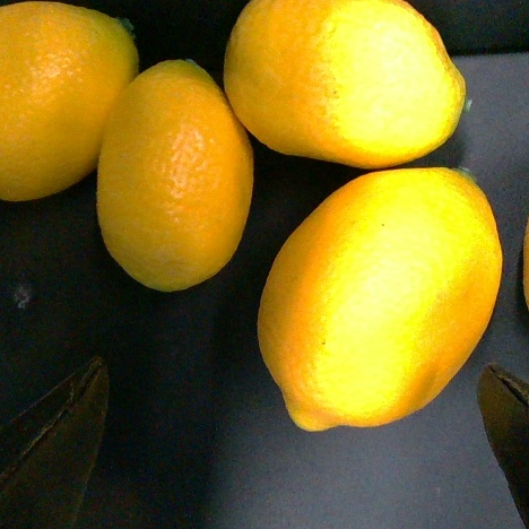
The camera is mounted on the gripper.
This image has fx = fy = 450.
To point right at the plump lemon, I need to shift 24 mm to the right and 7 mm up.
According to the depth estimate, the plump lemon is 116 mm from the camera.
